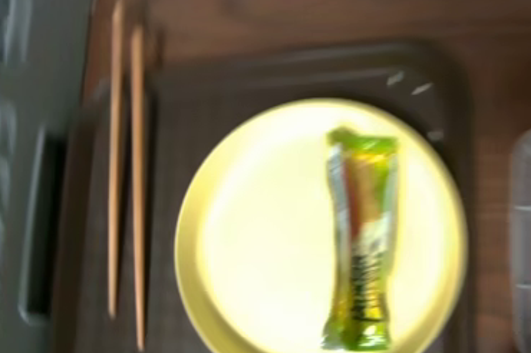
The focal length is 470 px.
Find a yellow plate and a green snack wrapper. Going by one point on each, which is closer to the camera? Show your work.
Yellow plate: pixel (256, 223), depth ≈ 32.4 cm
Green snack wrapper: pixel (360, 155), depth ≈ 29.4 cm
Comparison: 29.4 < 32.4
Closer: green snack wrapper
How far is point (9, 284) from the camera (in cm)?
33.9
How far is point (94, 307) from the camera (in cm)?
36.2
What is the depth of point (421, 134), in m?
0.296
